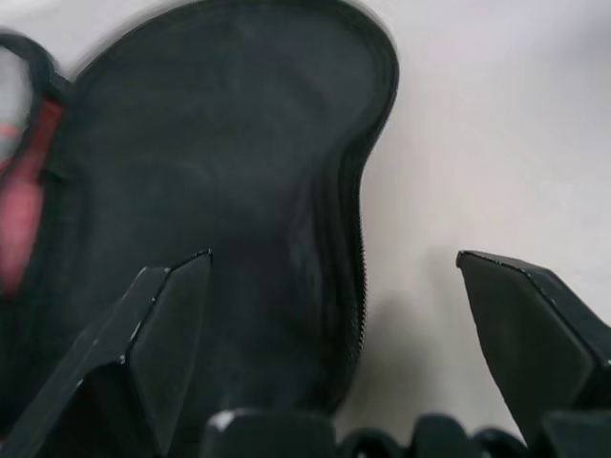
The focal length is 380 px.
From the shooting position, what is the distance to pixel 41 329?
6.01 inches

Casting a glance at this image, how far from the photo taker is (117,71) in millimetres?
233

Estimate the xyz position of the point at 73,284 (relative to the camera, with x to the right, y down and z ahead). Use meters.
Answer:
(-0.101, 0.024, 0.162)

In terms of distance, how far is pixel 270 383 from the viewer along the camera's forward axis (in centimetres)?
11.2

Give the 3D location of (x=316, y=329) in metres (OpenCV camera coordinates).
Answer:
(0.003, 0.032, 0.122)

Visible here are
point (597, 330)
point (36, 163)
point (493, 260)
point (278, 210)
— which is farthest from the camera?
point (36, 163)

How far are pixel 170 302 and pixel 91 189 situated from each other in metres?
0.14

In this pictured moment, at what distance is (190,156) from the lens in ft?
0.60

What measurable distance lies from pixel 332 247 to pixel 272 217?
2.7cm

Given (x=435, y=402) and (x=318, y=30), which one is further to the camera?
(x=318, y=30)

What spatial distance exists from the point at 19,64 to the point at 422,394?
12.03 inches

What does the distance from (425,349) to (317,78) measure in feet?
0.46

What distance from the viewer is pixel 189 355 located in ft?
0.27

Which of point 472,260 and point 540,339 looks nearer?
point 540,339

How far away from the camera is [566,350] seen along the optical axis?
63mm

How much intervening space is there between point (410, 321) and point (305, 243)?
4.5 centimetres

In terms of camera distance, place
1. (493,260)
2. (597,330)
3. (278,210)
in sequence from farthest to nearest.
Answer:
(278,210)
(493,260)
(597,330)

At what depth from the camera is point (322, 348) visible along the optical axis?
119 millimetres

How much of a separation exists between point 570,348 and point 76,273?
7.02 inches

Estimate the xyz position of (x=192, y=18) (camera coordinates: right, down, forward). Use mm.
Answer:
(-72, -136, 237)

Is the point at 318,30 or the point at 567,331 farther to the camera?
the point at 318,30

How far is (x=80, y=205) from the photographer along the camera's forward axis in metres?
0.18

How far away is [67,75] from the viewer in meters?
0.26
